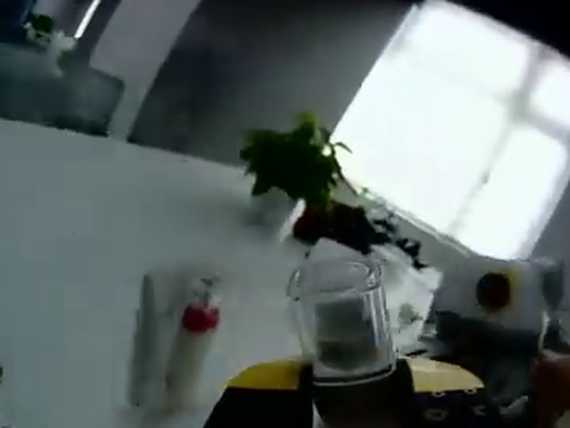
Pixel [167, 146] further away than pixel [170, 297]?
Yes.
Pixel [485, 17] vs pixel [297, 37], which is nearer the lens?
Of pixel [297, 37] and pixel [485, 17], the one nearer the lens is pixel [485, 17].
At what distance from the camera does pixel [515, 152] appear in meters?
The camera is separated from pixel [515, 152] by 1.81 m.
Of pixel [332, 390] and pixel [244, 292], which one is farther from the camera?
Seen from the camera, of pixel [244, 292] and pixel [332, 390] the further one is pixel [244, 292].
What's the as-the-crow-flies distance from pixel [167, 146] to pixel [485, 17] in meters?
A straight line from pixel [167, 146] to pixel [485, 17] would be 3.12 m long.
How far is it from pixel [332, 390] over to pixel [515, 152] in meters?
distance from pixel [332, 390] to pixel [515, 152] is roughly 2.36 m
What's the length of the vector from pixel [244, 292] to pixel [170, 297] in meters?
Straight-line distance, pixel [244, 292] to pixel [170, 297]: 0.39 m.
